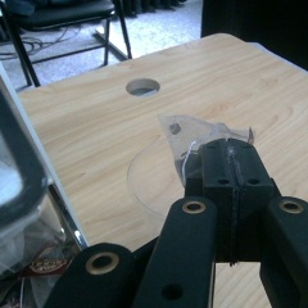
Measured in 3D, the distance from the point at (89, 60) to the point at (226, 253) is 174.1 centimetres.
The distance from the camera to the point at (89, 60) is 168.4 centimetres.
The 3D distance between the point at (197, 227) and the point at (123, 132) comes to 30.1 centimetres.
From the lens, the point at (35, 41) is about 186.4 centimetres away.
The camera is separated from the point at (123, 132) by 36.0 centimetres.
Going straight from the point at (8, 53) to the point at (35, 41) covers 17.4 centimetres.
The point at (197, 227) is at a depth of 6.5 centimetres.
